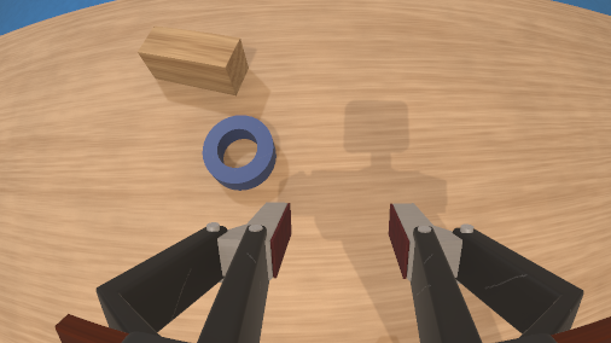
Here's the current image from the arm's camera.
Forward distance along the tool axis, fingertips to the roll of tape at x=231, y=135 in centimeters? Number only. 12.0
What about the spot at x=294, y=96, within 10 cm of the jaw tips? No
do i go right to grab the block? No
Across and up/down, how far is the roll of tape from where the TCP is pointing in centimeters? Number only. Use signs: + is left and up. 8.7, 2.1
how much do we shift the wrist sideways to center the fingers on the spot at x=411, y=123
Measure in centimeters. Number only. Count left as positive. -6.1
